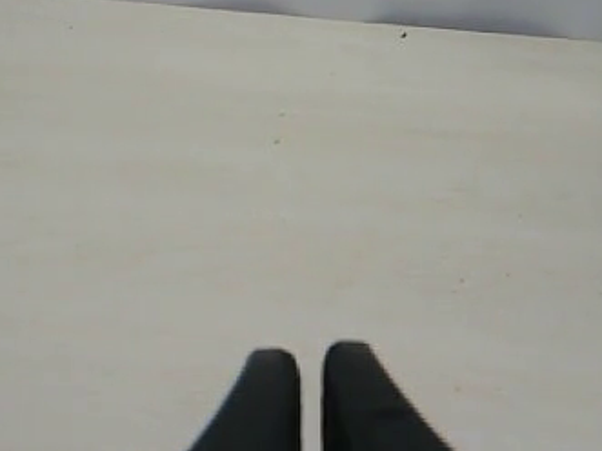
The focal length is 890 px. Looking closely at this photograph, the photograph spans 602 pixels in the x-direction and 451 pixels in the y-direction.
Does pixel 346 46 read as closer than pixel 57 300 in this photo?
No

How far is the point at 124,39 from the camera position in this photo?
649 millimetres

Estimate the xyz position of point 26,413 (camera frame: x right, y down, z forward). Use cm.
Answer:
(-11.0, 7.5, 35.9)

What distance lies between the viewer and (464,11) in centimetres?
73.6

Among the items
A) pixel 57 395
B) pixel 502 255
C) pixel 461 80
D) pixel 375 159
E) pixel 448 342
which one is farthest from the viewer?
pixel 461 80

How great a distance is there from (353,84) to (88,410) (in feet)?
1.128

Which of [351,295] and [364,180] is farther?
[364,180]

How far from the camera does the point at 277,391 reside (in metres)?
0.111

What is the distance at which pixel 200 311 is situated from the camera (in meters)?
0.421

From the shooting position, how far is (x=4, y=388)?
1.208ft

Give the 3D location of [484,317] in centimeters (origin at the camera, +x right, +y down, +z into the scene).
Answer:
(9.0, 4.5, 44.3)

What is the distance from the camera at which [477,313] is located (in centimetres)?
44.5

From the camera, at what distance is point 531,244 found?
500 mm

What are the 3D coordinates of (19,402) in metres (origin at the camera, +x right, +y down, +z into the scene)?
(-0.114, 0.072, 0.363)

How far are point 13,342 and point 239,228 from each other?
13.7cm

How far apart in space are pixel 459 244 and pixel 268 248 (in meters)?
0.106

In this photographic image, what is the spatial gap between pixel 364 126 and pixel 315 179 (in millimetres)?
78

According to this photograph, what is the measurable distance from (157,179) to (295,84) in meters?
0.158

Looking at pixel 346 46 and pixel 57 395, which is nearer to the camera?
pixel 57 395

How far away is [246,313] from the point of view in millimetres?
424

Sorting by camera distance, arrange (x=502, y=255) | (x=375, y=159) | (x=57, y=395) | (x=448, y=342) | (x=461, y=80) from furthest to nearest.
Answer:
(x=461, y=80)
(x=375, y=159)
(x=502, y=255)
(x=448, y=342)
(x=57, y=395)

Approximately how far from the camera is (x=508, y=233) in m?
0.506

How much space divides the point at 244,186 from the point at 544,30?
1.175 feet
